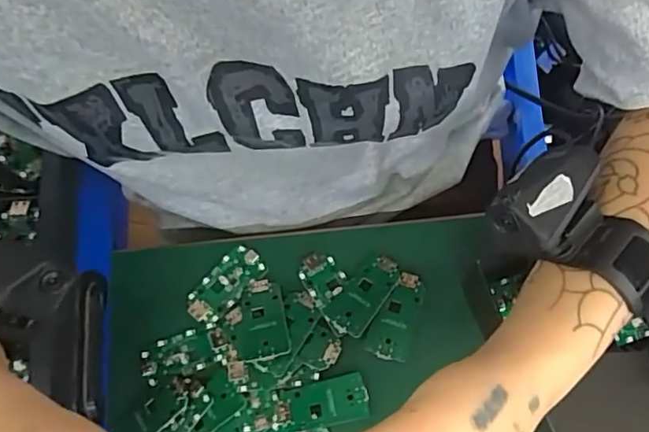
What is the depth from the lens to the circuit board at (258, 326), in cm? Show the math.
Opposite edges: (270, 282), (270, 359)
Actual size parallel to the image plane ≈ 5.5 cm
Size in the image = 359 − 282 = 77 px
Focal length ≈ 570 px
Distance from the camera = focal length × actual size ÷ size in the image = 570 × 5.5 ÷ 77 = 40.7 cm
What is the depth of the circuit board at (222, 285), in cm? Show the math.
Opposite edges: (191, 316), (257, 253)
Actual size parallel to the image plane ≈ 6.9 cm
Size in the image = √((257 − 191)² + (316 − 253)²) = 91 px
Distance from the camera = focal length × actual size ÷ size in the image = 570 × 6.9 ÷ 91 = 43.2 cm
